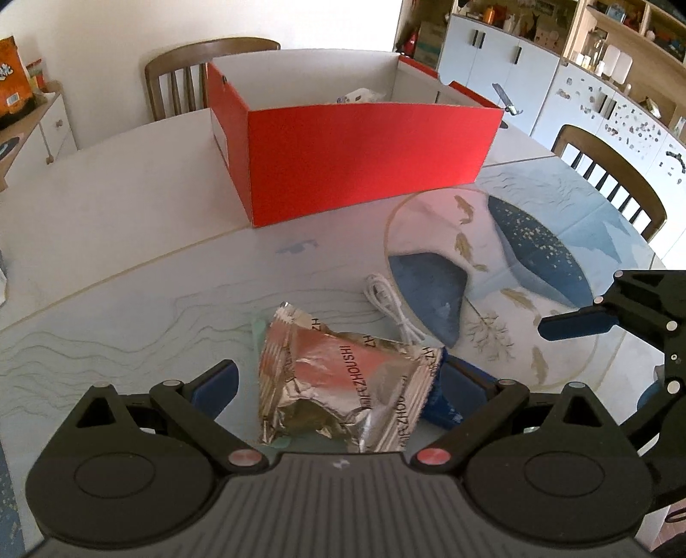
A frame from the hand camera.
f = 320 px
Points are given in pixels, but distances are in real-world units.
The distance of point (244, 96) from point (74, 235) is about 26.0cm.
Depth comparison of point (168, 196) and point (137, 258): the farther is point (168, 196).
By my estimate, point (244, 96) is 34.2cm from the camera.
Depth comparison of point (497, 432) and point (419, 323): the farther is point (419, 323).
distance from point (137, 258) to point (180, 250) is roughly 4.0cm
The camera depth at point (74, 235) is 23.9cm.
